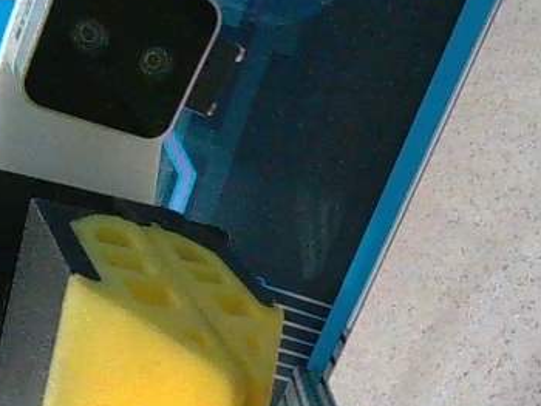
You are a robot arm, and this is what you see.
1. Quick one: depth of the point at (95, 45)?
151 millimeters
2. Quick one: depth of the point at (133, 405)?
103 millimeters
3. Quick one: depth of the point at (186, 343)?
104 millimeters
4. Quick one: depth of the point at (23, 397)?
115 millimeters
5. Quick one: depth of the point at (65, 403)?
105 millimeters
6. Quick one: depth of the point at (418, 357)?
485 millimeters
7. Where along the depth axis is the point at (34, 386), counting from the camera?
112 millimeters
